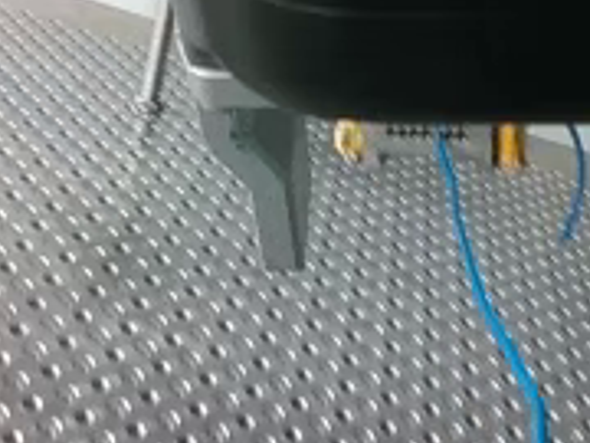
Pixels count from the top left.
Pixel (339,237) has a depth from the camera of 56.6 cm.
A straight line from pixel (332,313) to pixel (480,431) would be 9.7 cm long.
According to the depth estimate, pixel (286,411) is 42.8 cm from the camera.
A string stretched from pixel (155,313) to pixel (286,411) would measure 8.1 cm.
